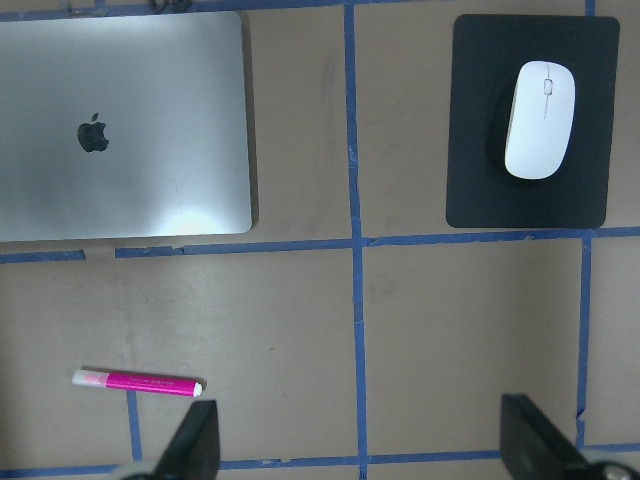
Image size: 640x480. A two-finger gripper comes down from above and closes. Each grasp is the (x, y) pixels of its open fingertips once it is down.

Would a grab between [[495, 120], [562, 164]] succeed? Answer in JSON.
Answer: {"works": true}

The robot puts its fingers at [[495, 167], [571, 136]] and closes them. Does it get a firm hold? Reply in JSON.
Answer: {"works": true}

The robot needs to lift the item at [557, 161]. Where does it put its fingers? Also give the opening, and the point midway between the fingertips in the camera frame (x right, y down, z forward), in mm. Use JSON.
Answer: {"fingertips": [[494, 117], [574, 126]], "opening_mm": 80, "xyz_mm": [211, -117, 460]}

